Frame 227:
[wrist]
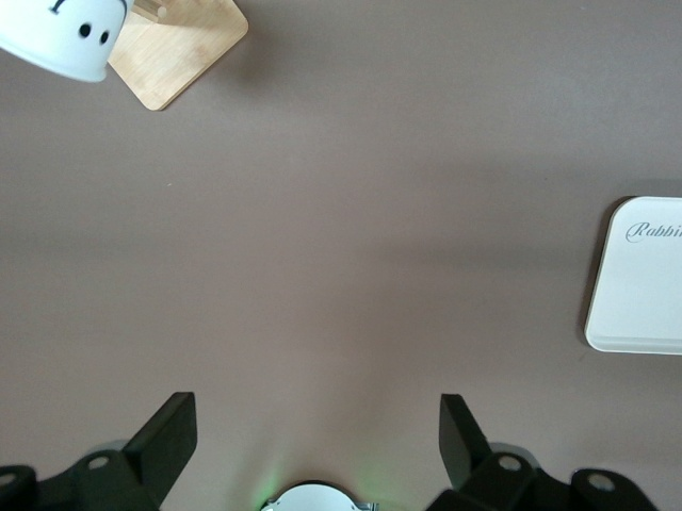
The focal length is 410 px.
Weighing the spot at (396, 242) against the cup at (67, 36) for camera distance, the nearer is the cup at (67, 36).
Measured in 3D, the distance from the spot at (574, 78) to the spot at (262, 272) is 18.0 inches.
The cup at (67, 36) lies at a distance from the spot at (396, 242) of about 15.9 inches.
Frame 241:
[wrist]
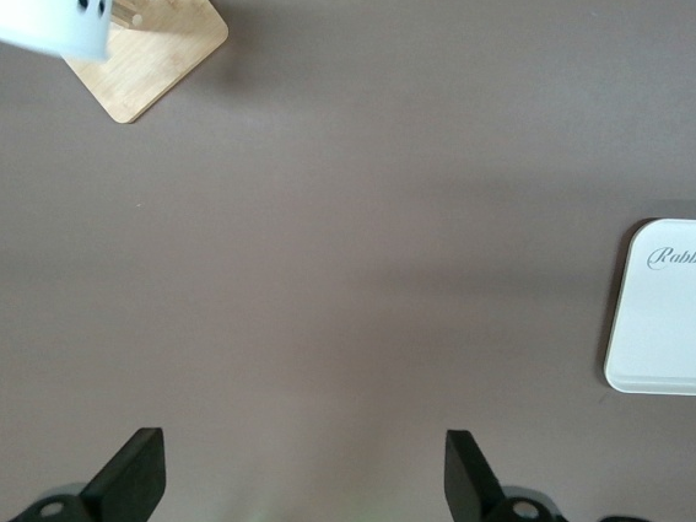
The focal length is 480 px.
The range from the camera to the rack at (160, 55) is 19.8 inches.
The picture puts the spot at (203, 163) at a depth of 21.2 inches.
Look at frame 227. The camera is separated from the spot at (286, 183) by 21.0 inches.
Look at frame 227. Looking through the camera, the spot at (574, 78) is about 19.0 inches away.
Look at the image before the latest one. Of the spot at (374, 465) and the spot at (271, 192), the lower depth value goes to the spot at (271, 192).
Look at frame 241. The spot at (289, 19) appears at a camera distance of 19.8 inches.
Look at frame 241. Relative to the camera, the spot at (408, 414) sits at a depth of 24.5 inches.
